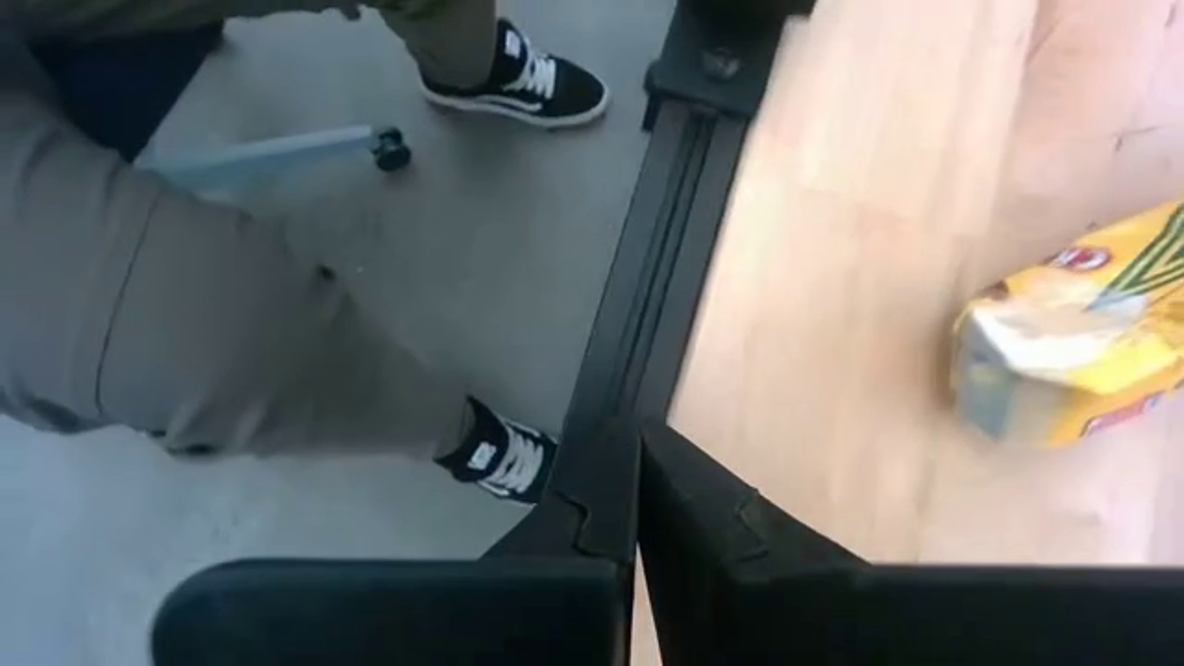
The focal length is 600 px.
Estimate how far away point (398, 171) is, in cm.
96.8
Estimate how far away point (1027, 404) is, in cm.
10.6
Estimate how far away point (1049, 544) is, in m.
0.124
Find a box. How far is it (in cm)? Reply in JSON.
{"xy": [1072, 352], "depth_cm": 10.0}
